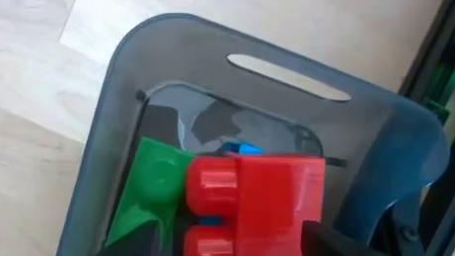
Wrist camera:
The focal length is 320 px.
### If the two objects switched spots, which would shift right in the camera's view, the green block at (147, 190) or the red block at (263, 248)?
the green block

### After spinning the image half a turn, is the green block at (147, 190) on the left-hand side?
no

